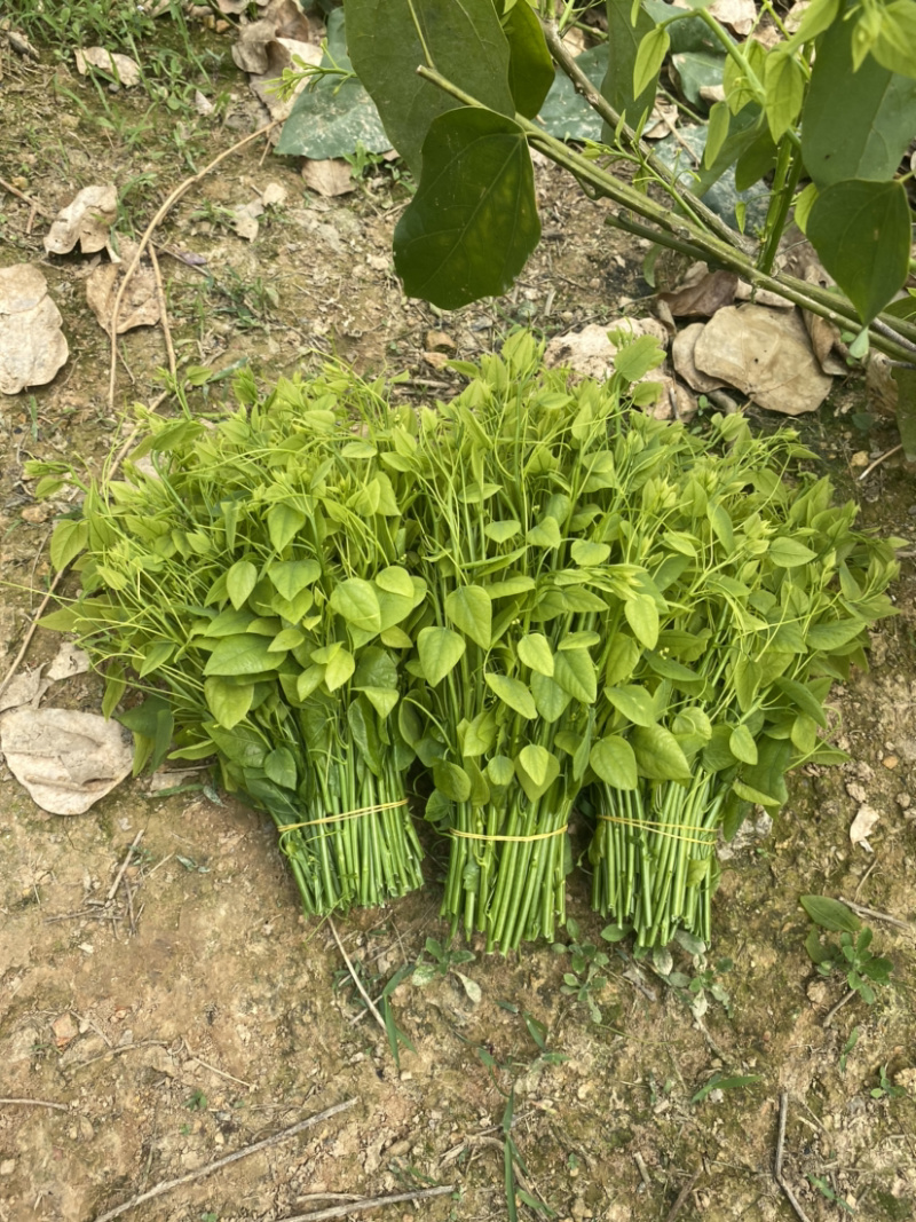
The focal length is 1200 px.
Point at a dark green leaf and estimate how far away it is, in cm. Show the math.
Pixel: (468, 212)
Edges: (445, 307), (492, 113)
Span in pixels = √((492 − 445)² + (307 − 113)²) = 200 px
Actual span ≈ 9.4 cm
Depth = focal length × actual span / span in pixels = 1200 × 9.4 / 200 = 56.4 cm
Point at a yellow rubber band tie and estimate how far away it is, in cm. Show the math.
Pixel: (344, 816)
Edges: (277, 830), (405, 802)
Span in pixels = √((405 − 277)² + (830 − 802)²) = 131 px
Actual span ≈ 7.6 cm
Depth = focal length × actual span / span in pixels = 1200 × 7.6 / 131 = 69.6 cm
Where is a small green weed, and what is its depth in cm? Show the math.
Pixel: (846, 947)
Edges: (806, 896), (874, 1002)
Span in pixels = √((874 − 806)² + (1002 − 896)²) = 126 px
Actual span ≈ 7.7 cm
Depth = focal length × actual span / span in pixels = 1200 × 7.7 / 126 = 73.3 cm
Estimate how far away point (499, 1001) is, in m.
0.724
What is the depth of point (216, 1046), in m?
0.699
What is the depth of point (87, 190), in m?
0.888
